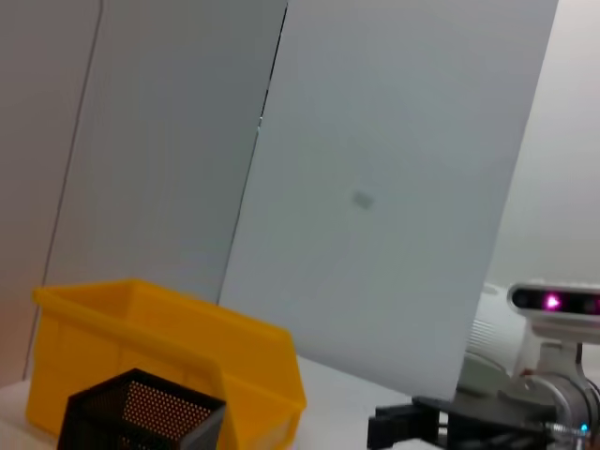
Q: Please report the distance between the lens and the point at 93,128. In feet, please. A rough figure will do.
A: 2 feet.
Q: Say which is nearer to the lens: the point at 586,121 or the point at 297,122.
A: The point at 297,122.
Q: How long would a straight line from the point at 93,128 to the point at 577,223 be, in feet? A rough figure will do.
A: 8 feet.
